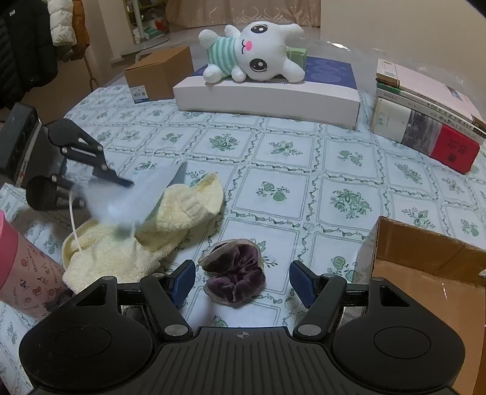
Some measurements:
How far is the spot at pixel column 165, row 299 from where the picture was taken?
[A] 7.4 centimeters
[B] 15.1 centimeters
[C] 3.6 centimeters
[D] 1.7 centimeters
A

What depth would a depth sensor at the camera report for the floral tablecloth at pixel column 304, row 188?
[A] 39.3 centimeters
[B] 55.4 centimeters
[C] 27.9 centimeters
[D] 19.8 centimeters
C

More than 40 centimeters between the camera and the spot at pixel column 389, row 46?
[A] No
[B] Yes
B

